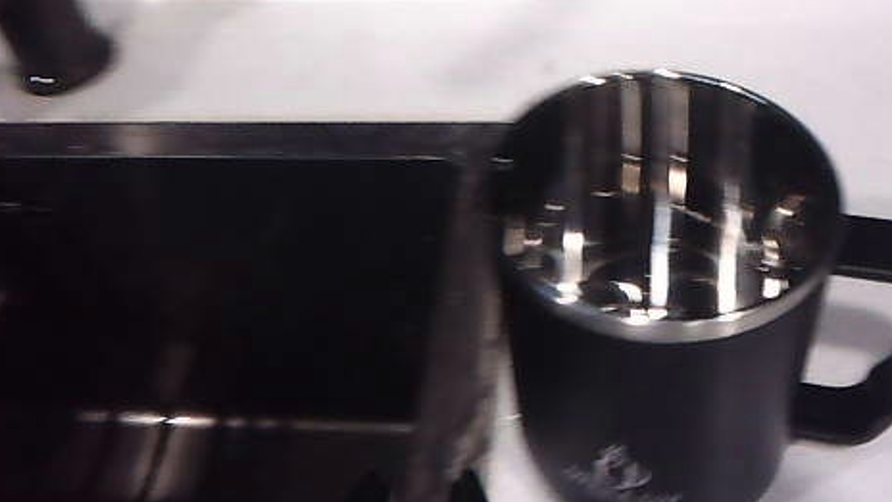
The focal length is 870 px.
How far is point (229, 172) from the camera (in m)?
0.378
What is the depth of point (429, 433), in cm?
28.3
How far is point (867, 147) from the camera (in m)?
0.364
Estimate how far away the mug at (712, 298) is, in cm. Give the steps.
True size ≈ 11.7 cm
Edges: (584, 79), (794, 437)
Apparent size = √((794 - 584)² + (437 - 79)²) = 415 px
Distance = focal length · true size / apparent size = 870 · 11.7 / 415 = 24.5 cm
